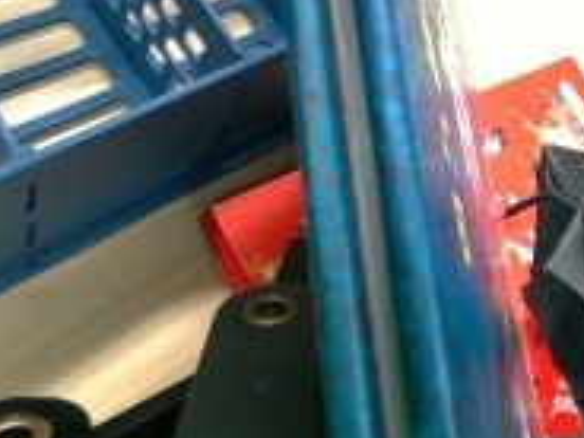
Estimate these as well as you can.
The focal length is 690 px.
<question>Find out if the point at (220, 26) is farther than 60 centimetres from the camera
Yes or no?</question>
<answer>No</answer>
<question>How far back from the lens is the point at (280, 141)?</question>
<answer>34.9 centimetres</answer>
<question>How far does the camera sit from the point at (1, 23)?</question>
<answer>32.4 centimetres</answer>
<question>depth of the point at (233, 258)</question>
<answer>28.9 centimetres</answer>
<question>So how much further back is the point at (125, 192) than the point at (122, 141), then?</question>
<answer>5.2 centimetres</answer>
<question>Between the point at (125, 192) and the point at (122, 141), what's the distance?</question>
<answer>5.5 centimetres</answer>
<question>The point at (192, 258) is how far from the camera?</question>
<answer>31.7 centimetres</answer>
<question>Let me check the distance from the point at (1, 23) to the point at (220, 26).</question>
<answer>12.2 centimetres</answer>
